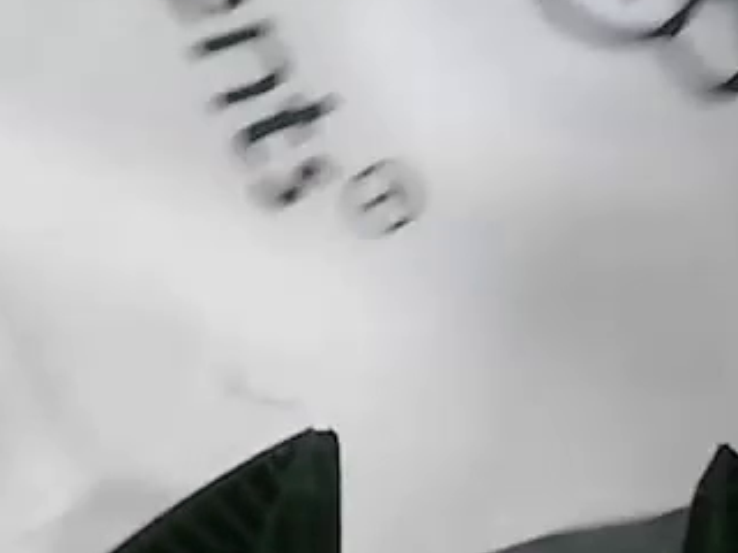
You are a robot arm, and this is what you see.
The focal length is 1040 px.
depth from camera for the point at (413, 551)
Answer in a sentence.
It's roughly 8.4 inches from the lens.
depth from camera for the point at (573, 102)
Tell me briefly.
Depth: 8.0 inches.
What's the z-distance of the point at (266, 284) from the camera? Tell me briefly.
About 7.9 inches from the camera.
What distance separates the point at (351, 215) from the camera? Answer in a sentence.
I'd say 7.9 inches.
